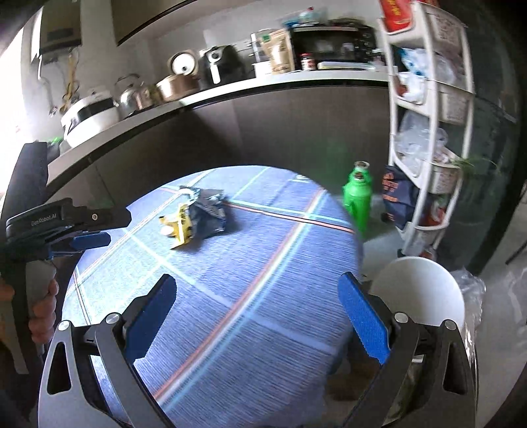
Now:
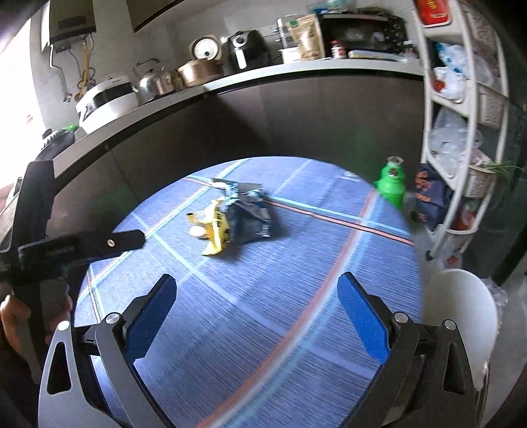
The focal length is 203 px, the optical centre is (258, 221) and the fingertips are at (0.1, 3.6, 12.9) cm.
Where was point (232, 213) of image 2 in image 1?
[194, 214]
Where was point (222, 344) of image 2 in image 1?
[182, 317]
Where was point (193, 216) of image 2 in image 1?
[164, 218]
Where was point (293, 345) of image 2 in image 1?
[238, 315]
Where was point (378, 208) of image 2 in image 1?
[321, 203]
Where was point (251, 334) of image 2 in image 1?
[205, 307]
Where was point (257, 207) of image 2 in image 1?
[216, 208]
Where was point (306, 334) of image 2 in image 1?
[249, 306]
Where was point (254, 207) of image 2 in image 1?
[214, 208]
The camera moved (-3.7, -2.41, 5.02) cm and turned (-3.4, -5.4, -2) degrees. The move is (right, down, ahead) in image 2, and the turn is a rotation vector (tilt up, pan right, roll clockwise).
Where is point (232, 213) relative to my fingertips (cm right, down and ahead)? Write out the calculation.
Same point in image 1: (194, 214)
Lens distortion: too large to triangulate
Depth by eye ≈ 25.6 cm
Right of the camera = (x − centre x) × depth ÷ focal length = (232 − 258) × 25.6 ÷ 203 = -3.3 cm
Down from the camera = (y − centre y) × depth ÷ focal length = (213 − 221) × 25.6 ÷ 203 = -1.0 cm
From the fingertips = (right, down, depth) − fingertips = (-3.3, -1.0, 25.6) − (0.1, 3.6, 12.9) = (-3.4, -4.6, 12.7) cm
Is that point where the fingertips would close? no
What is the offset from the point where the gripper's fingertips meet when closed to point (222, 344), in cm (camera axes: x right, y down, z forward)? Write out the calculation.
Same point in image 1: (182, 317)
Lens distortion: too large to triangulate
Depth by eye ≈ 16.9 cm
Right of the camera ≈ -3.5 cm
Down from the camera ≈ 12.0 cm
From the fingertips = (right, down, depth) − fingertips = (-3.5, 12.0, 16.9) − (0.1, 3.6, 12.9) = (-3.6, 8.4, 4.0) cm
Is that point where the fingertips would close? no
